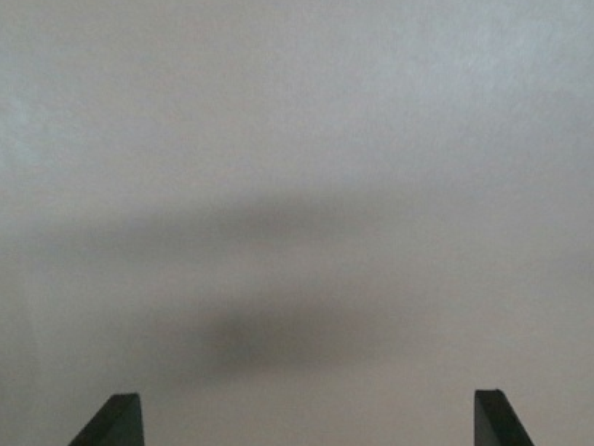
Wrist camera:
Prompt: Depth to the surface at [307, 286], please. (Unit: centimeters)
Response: Roughly 37.9 cm from the viewpoint.

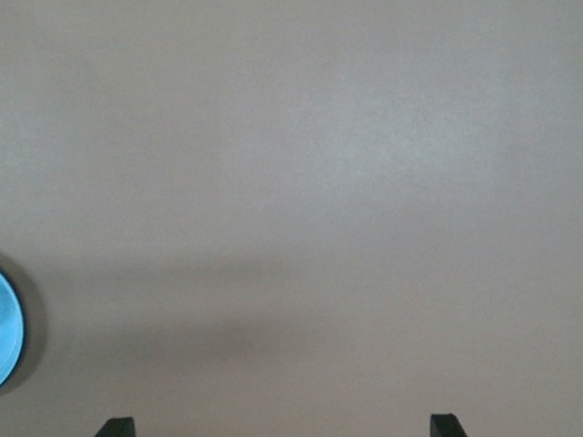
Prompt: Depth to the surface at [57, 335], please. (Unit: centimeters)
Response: Roughly 63.0 cm from the viewpoint.

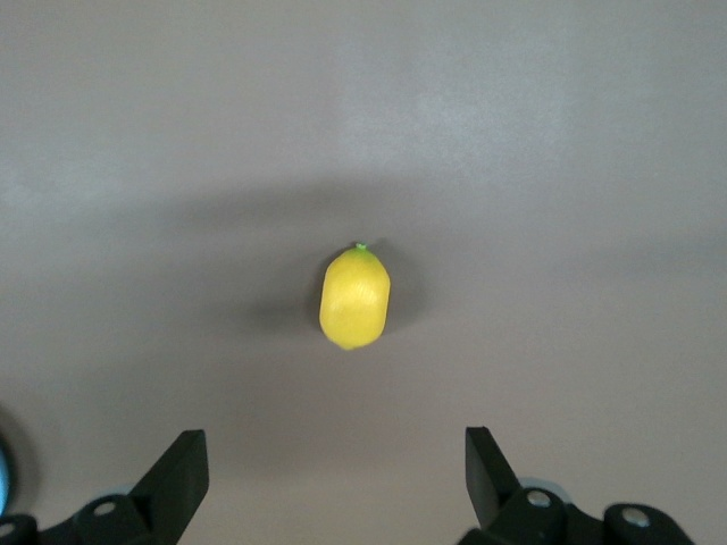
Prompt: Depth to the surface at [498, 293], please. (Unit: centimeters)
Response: Roughly 41.1 cm from the viewpoint.

